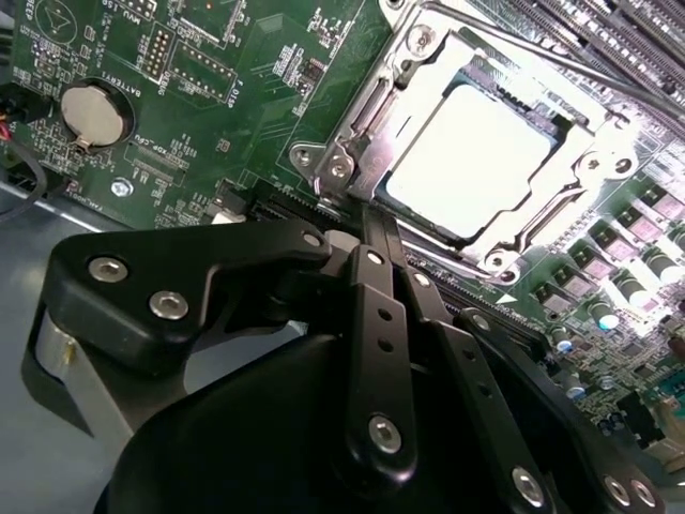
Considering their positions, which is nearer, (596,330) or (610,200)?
(610,200)

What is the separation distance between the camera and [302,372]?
0.260ft

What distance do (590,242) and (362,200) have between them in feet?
0.29

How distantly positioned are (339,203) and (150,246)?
8.3 centimetres

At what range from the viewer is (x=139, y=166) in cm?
15.4

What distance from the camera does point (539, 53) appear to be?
0.410ft

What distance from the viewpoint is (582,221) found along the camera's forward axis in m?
0.16

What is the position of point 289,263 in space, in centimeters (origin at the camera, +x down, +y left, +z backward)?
(0.3, 1.3, -10.6)

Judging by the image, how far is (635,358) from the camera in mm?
194

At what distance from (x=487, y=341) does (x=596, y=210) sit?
0.258 feet

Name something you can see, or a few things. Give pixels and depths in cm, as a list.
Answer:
- socket [353, 150]: 14.1 cm
- cpu [476, 161]: 13.8 cm
- green board [215, 96]: 13.9 cm

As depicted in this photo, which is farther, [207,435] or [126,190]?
[126,190]

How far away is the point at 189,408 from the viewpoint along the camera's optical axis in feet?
0.21

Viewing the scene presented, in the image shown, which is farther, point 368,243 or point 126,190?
point 126,190

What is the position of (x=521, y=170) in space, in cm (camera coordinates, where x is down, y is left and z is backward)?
(-2.7, -6.0, -14.0)

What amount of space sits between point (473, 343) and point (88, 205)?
150 millimetres

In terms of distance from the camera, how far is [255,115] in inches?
5.58

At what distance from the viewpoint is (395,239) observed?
141mm
